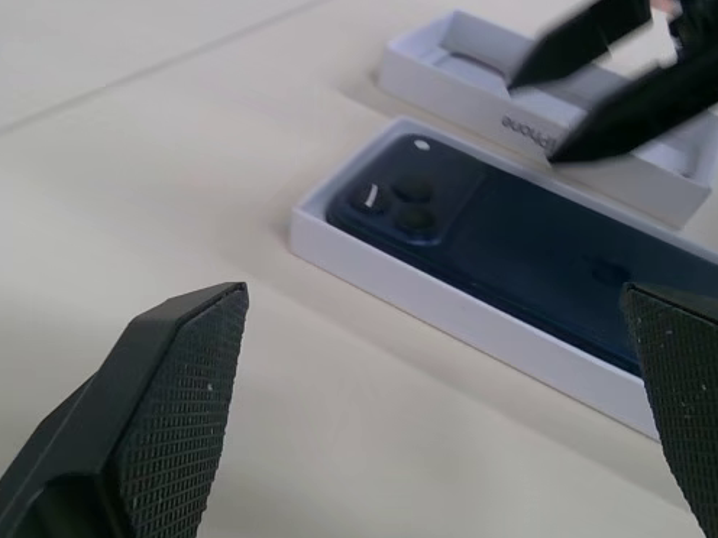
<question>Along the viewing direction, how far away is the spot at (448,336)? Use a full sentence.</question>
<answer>From the lens, the spot at (448,336) is about 197 mm away.</answer>
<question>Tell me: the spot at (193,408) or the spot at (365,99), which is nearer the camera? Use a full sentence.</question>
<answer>Of the two, the spot at (193,408) and the spot at (365,99), the one nearest the camera is the spot at (193,408).</answer>
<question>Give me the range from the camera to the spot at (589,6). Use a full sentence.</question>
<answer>The spot at (589,6) lies at roughly 251 mm from the camera.</answer>
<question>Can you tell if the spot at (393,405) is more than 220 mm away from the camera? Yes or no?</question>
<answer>no</answer>
